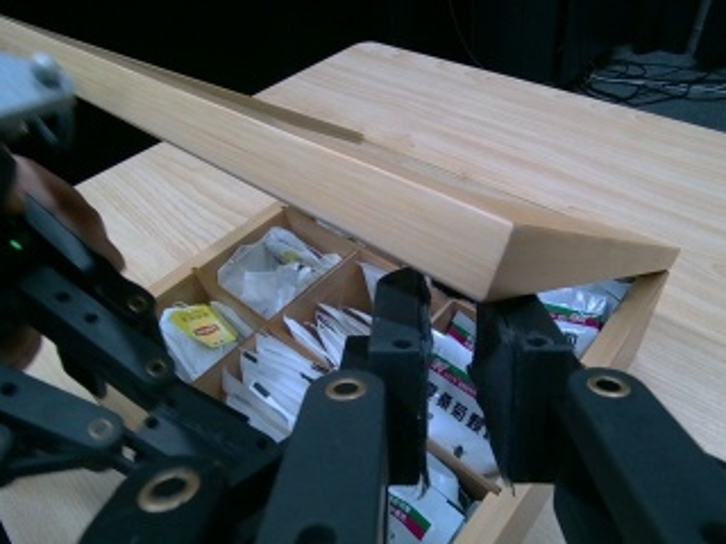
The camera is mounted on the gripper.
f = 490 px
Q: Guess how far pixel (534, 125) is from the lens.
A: 492 mm.
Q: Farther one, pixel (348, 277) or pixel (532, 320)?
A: Pixel (348, 277).
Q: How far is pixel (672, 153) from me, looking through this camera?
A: 429 mm.
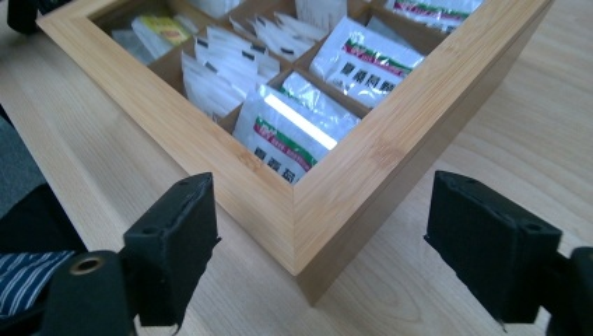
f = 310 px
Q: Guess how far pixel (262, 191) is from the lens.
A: 117 mm.
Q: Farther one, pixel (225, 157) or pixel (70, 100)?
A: Pixel (70, 100).
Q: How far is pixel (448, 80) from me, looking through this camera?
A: 137 mm.
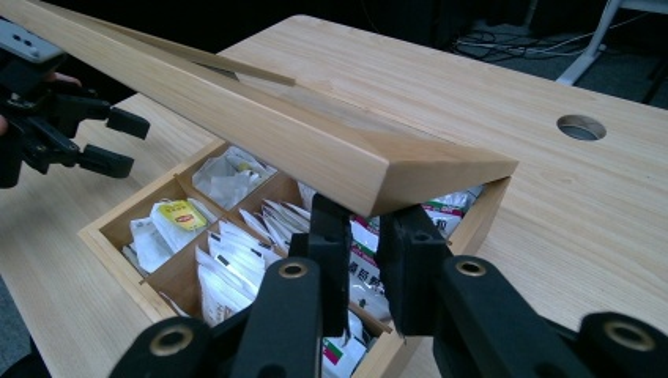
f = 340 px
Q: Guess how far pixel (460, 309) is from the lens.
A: 61 mm.
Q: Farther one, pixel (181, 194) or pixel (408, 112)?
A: Pixel (408, 112).
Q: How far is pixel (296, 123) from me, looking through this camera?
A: 80 mm.
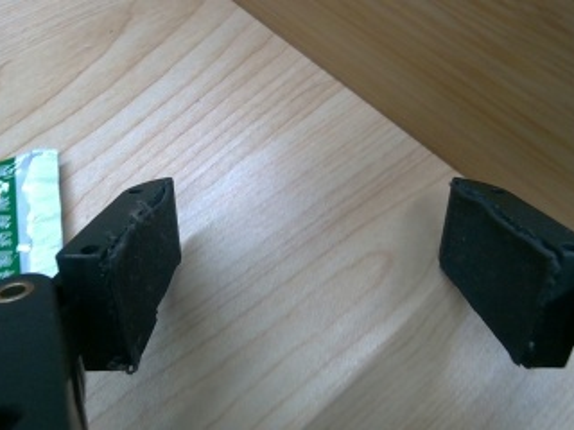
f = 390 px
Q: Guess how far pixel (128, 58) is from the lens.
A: 132 mm.
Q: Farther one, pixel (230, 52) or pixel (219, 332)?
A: Pixel (230, 52).
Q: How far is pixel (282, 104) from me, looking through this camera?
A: 124 mm.
